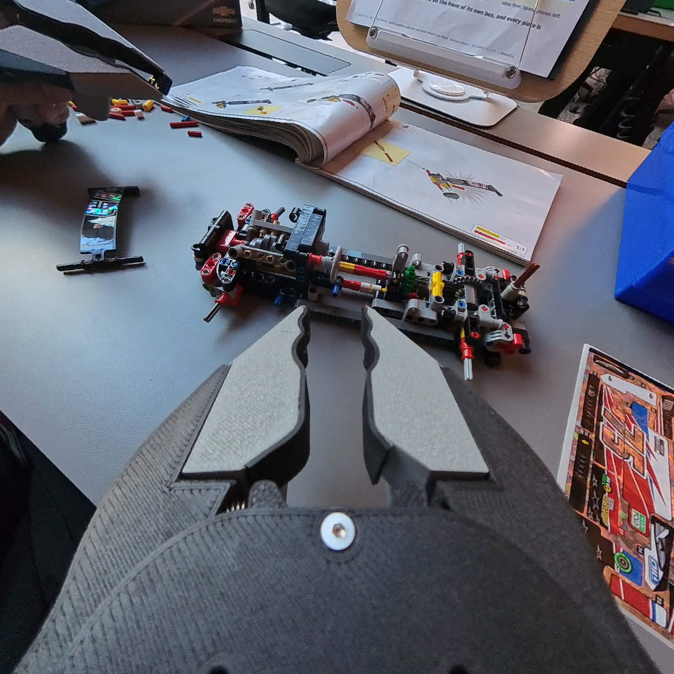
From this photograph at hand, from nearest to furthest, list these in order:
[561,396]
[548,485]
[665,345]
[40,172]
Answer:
1. [548,485]
2. [561,396]
3. [665,345]
4. [40,172]

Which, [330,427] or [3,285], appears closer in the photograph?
[330,427]

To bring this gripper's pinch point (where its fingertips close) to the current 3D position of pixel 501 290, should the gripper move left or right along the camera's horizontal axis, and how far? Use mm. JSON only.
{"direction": "right", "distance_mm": 122}

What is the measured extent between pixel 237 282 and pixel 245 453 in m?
0.159

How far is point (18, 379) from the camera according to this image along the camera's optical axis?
0.167 metres

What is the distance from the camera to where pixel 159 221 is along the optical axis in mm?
253

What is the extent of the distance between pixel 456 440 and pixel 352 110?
383 millimetres

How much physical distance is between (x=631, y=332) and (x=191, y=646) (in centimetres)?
33.1

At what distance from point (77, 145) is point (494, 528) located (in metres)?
0.467

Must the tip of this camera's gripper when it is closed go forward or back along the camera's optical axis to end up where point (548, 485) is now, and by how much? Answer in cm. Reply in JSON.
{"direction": "back", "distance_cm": 9.2}

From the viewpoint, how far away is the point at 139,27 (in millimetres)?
538

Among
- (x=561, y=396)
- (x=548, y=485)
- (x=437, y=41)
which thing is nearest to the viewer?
(x=548, y=485)

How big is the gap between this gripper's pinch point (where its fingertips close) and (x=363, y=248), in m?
0.129

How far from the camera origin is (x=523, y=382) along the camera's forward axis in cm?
19.9

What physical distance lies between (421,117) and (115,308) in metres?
0.490

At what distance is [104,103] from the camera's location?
0.842 feet

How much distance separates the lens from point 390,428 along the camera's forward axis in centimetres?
7.3

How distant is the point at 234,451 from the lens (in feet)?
0.221

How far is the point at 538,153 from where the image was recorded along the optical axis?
413 mm

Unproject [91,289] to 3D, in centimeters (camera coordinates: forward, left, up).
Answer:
(20.7, 18.0, 3.5)

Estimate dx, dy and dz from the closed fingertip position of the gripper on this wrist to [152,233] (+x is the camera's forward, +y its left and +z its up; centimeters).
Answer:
(9.1, 15.8, 7.5)

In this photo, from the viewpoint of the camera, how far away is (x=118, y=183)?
0.909ft

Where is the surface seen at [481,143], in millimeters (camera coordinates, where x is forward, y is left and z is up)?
(407, -208, 278)

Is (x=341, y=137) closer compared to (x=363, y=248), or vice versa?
(x=363, y=248)

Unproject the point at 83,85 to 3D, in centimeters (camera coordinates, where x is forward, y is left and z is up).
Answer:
(23.0, 20.6, 20.4)

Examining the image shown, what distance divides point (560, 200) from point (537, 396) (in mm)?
284
